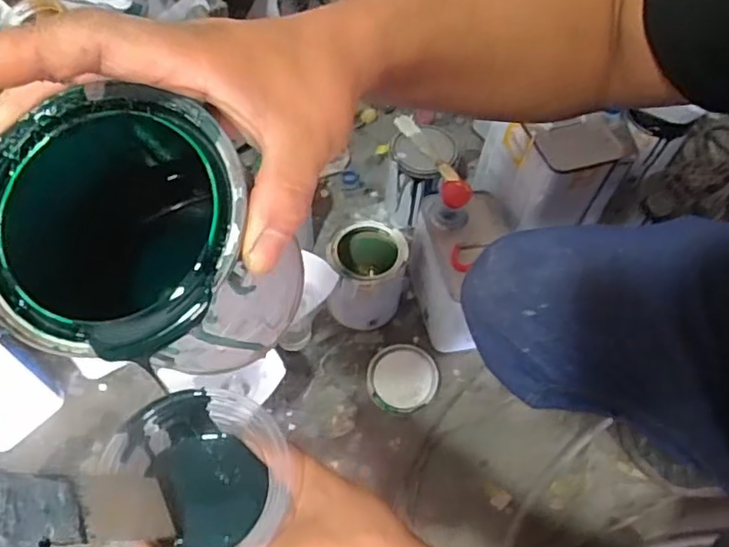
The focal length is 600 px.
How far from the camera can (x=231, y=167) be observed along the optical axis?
8.89 inches

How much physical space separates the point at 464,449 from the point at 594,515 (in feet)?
0.585

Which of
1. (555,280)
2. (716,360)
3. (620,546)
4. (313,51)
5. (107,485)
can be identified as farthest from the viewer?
(620,546)

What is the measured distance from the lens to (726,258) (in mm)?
523

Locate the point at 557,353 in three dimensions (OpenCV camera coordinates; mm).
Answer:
(184, 76, 571)

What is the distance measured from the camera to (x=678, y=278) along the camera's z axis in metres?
0.534

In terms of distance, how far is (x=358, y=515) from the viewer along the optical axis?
29.9 cm

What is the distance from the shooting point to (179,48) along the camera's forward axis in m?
0.214

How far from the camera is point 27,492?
24.7 cm

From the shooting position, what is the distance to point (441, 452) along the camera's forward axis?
790mm

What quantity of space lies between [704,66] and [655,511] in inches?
25.08

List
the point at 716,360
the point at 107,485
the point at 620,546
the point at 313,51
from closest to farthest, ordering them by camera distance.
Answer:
the point at 313,51
the point at 107,485
the point at 716,360
the point at 620,546

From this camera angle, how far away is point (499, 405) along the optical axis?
32.92 inches

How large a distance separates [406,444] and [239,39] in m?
0.655

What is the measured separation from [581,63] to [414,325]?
0.574 m

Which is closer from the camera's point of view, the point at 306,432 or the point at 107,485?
the point at 107,485

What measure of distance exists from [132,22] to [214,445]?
219 millimetres

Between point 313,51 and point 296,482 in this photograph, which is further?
point 296,482

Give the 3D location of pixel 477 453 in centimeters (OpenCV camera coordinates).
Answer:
(15.1, 23.9, 79.5)

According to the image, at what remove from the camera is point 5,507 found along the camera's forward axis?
0.773 feet

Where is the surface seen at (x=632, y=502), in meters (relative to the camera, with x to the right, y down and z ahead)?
(0.345, 0.295, 0.770)

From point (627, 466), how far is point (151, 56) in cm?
79.0

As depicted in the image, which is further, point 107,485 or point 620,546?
point 620,546
